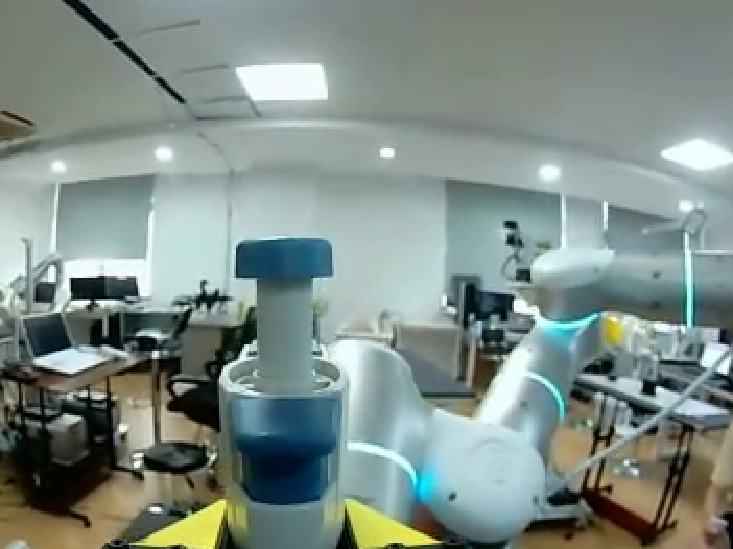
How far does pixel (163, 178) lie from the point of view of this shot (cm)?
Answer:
528.7 cm
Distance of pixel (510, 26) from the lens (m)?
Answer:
2.076 m
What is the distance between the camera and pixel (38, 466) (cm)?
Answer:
174.1 cm
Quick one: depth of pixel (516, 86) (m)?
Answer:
2.847 m
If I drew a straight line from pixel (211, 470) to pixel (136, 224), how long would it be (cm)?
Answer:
409.3 cm
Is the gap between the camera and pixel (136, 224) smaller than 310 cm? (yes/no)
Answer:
no
